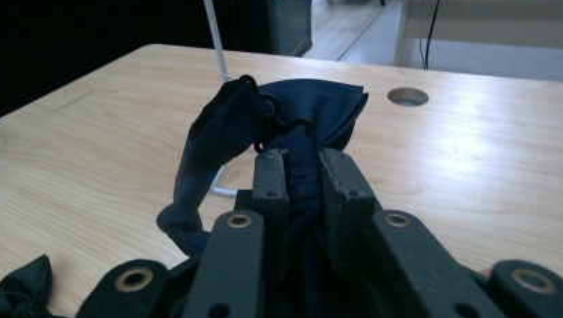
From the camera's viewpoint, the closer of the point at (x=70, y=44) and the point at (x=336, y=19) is the point at (x=70, y=44).
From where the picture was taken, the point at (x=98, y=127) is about 39.7 cm away.
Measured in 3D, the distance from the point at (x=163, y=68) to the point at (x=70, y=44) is 80.3 cm.
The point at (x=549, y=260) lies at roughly 20.7 cm from the camera.
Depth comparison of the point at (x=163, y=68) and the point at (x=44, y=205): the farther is the point at (x=163, y=68).
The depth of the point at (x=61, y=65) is 104.3 cm.
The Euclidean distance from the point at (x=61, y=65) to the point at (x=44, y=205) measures 100.2 cm.
